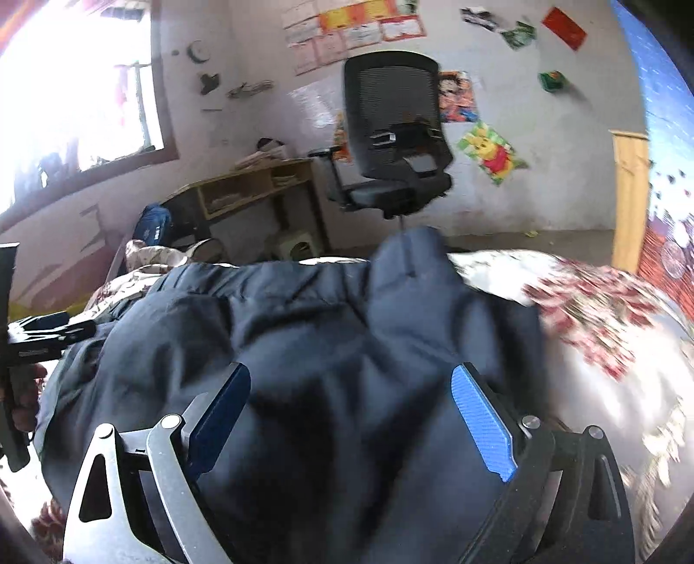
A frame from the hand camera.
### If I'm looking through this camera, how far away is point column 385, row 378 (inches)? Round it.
Somewhere near 5 in.

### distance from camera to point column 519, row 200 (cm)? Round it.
Around 144 cm.

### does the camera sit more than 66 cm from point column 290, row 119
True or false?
True.

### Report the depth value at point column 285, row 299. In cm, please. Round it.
20 cm from the camera.

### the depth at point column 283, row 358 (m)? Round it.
Close to 0.14 m.

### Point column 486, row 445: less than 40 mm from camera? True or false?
False.

